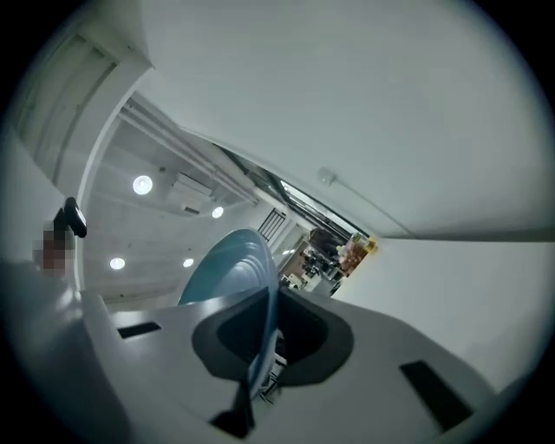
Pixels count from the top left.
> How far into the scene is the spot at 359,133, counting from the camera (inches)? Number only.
11.8
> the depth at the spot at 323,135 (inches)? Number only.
16.3
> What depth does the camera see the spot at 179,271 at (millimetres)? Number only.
5088
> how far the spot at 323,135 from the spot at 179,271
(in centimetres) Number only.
729.2
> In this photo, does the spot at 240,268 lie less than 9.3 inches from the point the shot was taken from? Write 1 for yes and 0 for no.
1
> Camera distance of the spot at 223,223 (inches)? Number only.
235.2
